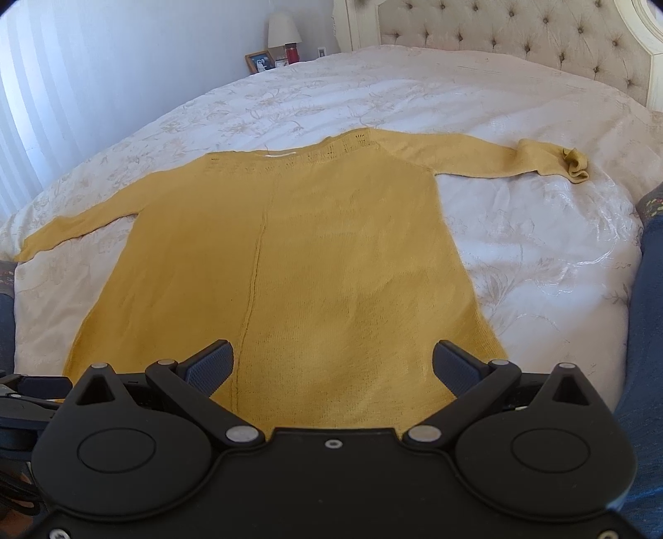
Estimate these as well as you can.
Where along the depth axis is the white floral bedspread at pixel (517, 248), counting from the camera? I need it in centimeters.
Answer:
approximately 26.8 cm
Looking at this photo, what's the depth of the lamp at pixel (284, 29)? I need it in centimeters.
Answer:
approximately 137.5 cm
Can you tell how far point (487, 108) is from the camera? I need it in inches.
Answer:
approximately 21.2 in
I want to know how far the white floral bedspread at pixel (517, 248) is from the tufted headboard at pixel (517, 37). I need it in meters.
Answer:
approximately 1.250 m
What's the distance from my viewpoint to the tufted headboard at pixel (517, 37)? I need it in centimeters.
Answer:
approximately 83.2 cm
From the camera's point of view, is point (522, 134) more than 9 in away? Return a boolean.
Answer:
true
